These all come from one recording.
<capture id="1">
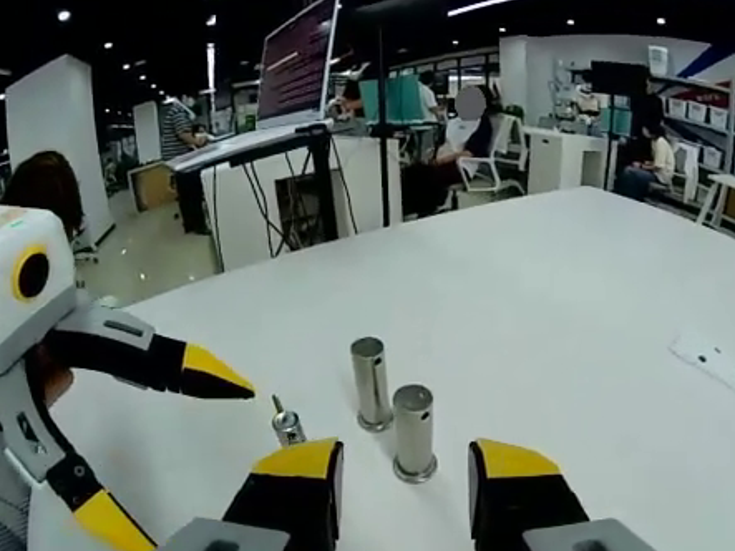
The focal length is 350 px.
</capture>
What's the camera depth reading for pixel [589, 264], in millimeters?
402mm.
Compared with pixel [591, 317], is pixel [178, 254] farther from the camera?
Yes.
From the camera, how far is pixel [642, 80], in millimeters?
2231mm.
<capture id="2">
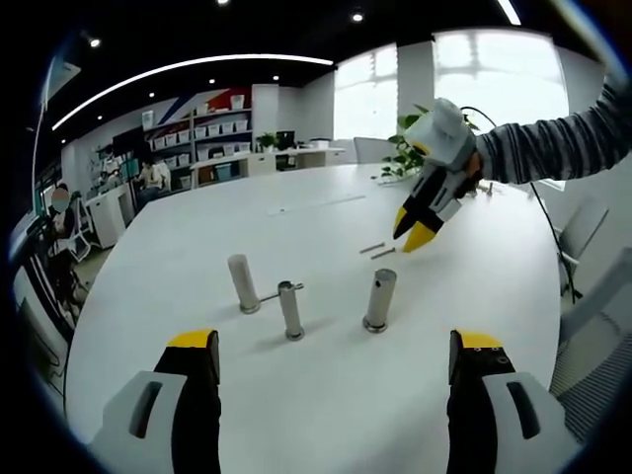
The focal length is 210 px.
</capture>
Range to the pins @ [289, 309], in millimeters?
166mm.
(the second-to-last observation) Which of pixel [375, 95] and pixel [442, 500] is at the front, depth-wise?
Pixel [442, 500].
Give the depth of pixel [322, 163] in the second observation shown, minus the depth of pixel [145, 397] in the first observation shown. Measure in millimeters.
3010mm.
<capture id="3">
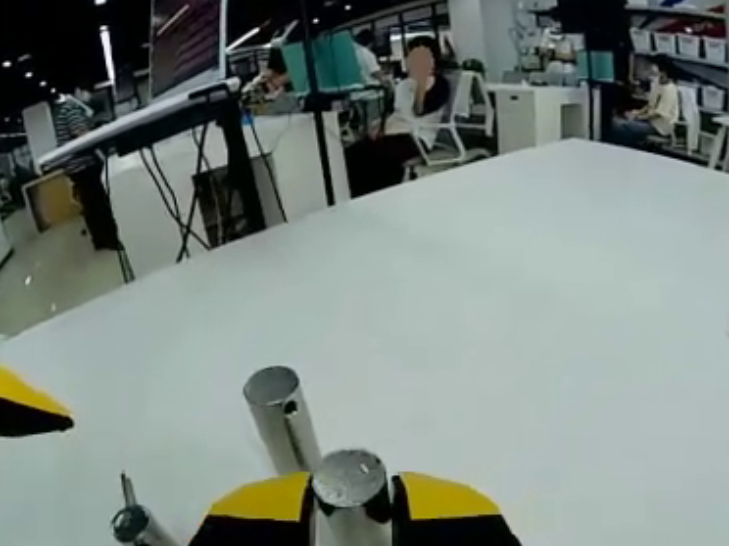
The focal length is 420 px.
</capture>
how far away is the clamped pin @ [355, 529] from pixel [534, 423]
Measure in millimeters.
116mm.
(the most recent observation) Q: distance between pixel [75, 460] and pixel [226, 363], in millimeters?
117mm.
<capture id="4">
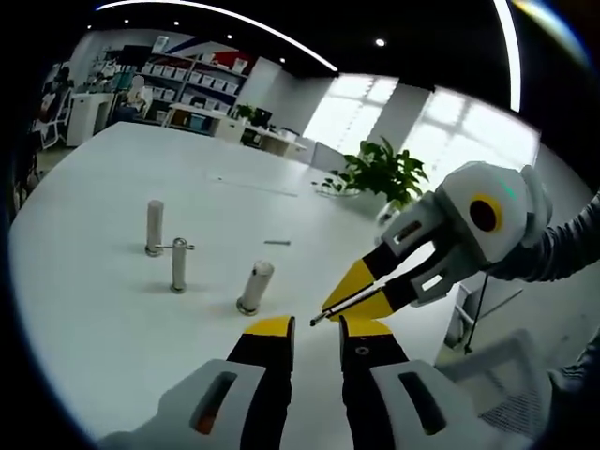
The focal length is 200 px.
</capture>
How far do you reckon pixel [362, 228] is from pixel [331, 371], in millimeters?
542mm.
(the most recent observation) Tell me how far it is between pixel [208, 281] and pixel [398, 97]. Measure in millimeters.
3450mm.
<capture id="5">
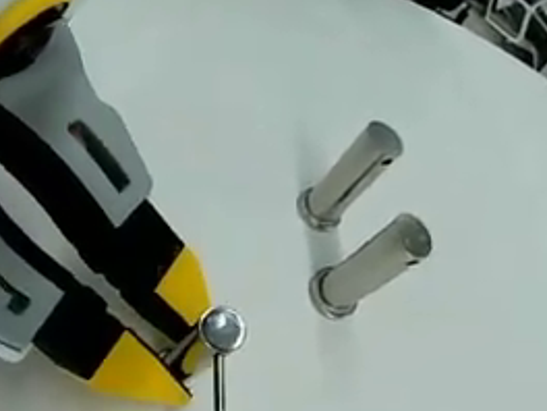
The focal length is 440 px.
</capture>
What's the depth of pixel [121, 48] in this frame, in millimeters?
246mm.
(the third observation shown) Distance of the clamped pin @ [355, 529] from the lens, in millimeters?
98mm.
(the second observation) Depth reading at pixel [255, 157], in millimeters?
2502mm.
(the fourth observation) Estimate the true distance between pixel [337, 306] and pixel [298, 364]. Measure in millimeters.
90mm.
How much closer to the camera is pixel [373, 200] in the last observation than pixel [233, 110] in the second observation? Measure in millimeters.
3528mm.
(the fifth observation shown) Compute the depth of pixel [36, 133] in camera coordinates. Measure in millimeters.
107mm.
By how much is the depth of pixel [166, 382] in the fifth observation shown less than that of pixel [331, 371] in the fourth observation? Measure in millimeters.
43mm.
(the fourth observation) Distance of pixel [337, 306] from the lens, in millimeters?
142mm.
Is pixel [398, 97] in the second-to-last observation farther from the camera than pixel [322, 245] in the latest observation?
Yes.
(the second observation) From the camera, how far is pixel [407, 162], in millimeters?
754mm.
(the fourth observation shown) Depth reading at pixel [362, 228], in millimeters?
670mm.
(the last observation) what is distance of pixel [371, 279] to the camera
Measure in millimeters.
180mm.
